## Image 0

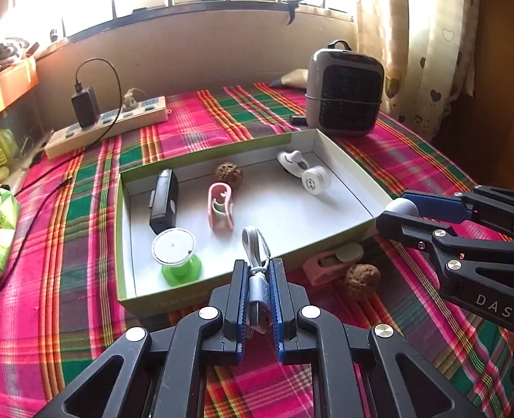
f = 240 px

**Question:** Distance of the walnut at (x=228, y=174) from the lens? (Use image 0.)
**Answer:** 23.0 centimeters

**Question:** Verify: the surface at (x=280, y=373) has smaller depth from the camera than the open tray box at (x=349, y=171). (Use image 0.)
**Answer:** yes

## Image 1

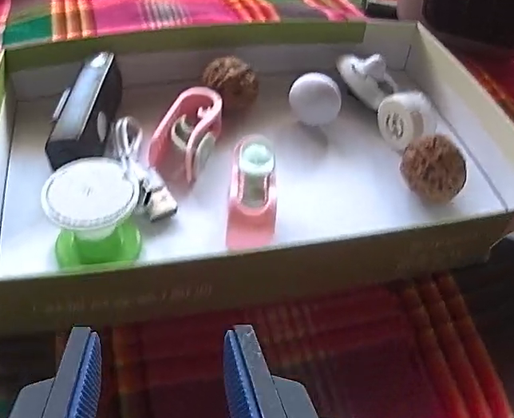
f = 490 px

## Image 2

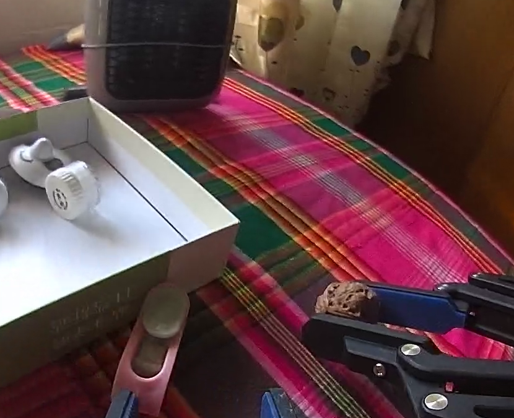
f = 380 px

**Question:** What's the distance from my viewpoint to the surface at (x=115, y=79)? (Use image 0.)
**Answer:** 42.7 centimeters

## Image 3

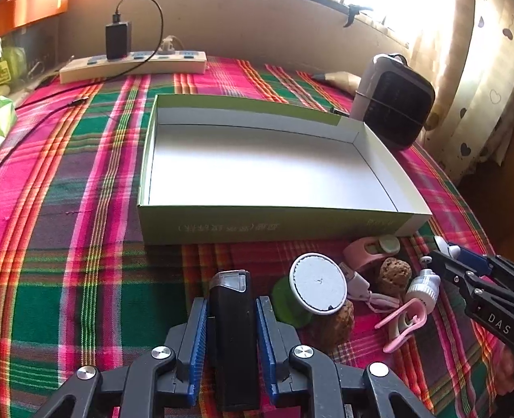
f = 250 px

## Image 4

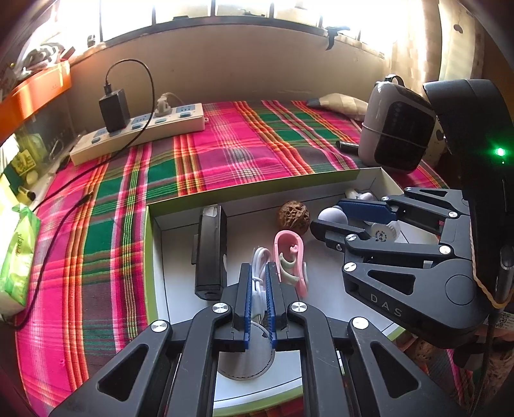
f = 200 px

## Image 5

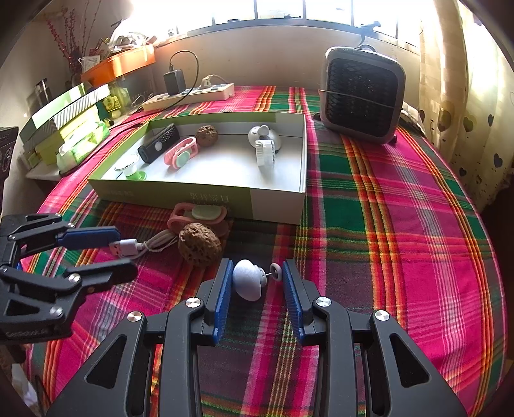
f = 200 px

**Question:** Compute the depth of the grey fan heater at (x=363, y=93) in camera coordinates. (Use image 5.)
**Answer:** 18.6 centimeters

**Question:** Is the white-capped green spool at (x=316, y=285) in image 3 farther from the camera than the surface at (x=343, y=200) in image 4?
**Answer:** no

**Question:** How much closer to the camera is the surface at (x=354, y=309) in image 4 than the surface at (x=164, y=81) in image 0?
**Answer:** 35.7 centimeters

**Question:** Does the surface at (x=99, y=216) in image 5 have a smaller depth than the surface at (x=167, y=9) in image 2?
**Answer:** yes

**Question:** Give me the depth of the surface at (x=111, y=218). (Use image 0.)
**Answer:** 21.6 centimeters

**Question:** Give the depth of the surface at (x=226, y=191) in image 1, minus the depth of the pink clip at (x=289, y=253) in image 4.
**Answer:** 6.8 centimeters

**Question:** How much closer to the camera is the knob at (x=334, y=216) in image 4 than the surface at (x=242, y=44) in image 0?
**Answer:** 33.6 centimeters

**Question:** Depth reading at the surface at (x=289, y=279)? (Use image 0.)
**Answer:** 17.9 centimeters

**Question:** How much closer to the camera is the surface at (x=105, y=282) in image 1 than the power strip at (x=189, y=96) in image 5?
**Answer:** 24.9 centimeters

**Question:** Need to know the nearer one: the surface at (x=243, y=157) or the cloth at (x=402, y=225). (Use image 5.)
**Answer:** the cloth at (x=402, y=225)

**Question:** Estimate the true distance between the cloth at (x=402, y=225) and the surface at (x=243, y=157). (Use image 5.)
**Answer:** 17.9 centimeters

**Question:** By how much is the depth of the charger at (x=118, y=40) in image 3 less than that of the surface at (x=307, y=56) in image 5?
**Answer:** 12.1 centimeters

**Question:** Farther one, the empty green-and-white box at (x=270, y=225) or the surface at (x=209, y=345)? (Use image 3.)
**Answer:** the empty green-and-white box at (x=270, y=225)

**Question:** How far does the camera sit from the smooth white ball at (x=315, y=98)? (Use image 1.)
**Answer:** 23.2 centimeters

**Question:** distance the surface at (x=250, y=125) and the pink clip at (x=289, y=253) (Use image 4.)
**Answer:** 23.8 centimeters

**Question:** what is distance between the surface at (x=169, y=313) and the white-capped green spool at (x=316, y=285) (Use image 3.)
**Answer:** 7.6 centimeters

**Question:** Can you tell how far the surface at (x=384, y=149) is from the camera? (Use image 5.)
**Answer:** 22.4 centimeters

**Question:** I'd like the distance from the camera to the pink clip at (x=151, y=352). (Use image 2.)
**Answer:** 11.8 centimeters

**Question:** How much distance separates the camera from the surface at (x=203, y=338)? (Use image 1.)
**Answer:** 16.3 centimeters

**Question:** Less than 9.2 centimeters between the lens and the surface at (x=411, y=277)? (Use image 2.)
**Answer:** no

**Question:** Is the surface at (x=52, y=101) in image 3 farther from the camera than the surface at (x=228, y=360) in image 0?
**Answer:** yes

